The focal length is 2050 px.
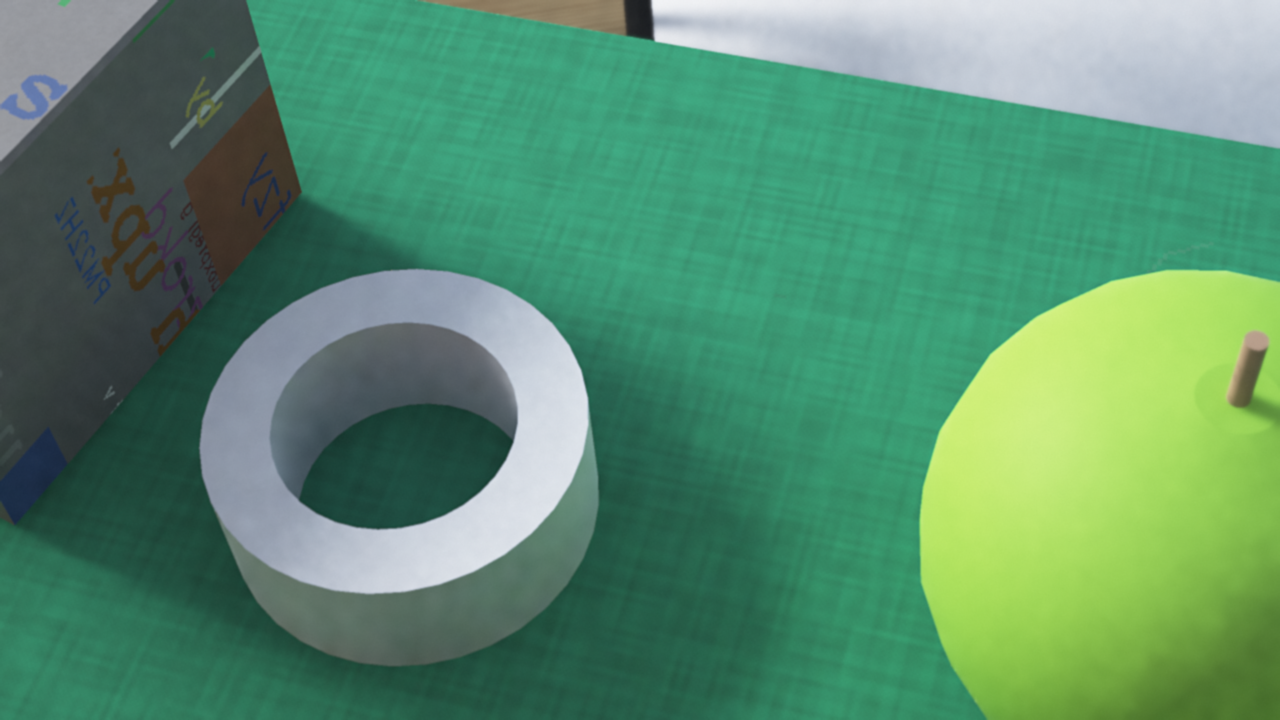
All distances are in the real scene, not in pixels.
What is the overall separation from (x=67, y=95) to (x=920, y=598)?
125 millimetres

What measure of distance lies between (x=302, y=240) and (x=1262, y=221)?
14.1cm

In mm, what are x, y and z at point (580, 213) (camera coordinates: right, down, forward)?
(-9, -22, 306)

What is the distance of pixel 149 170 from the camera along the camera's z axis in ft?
0.90

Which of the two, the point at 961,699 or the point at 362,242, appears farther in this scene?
the point at 362,242

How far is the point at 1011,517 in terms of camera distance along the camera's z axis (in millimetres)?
217

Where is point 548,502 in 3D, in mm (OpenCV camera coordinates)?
(-11, 18, 254)

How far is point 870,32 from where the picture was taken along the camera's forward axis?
4.629 ft

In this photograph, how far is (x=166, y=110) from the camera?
0.27 meters

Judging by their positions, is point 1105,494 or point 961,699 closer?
point 1105,494

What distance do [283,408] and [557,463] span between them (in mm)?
38

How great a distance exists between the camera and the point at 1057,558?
212mm

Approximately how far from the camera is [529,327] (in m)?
0.27

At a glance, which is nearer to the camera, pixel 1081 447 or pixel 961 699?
pixel 1081 447

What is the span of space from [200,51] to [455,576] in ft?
0.26

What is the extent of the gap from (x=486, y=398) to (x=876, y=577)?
0.06 m

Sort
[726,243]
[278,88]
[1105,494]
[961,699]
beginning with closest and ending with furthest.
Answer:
[1105,494] < [961,699] < [726,243] < [278,88]

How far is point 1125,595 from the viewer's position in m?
0.21

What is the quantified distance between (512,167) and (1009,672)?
0.414ft

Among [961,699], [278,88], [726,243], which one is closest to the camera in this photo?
[961,699]

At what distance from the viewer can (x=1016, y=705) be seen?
0.22 metres

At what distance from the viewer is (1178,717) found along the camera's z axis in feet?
0.69

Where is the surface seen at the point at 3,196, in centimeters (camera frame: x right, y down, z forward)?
(-7.7, -2.0, 24.9)
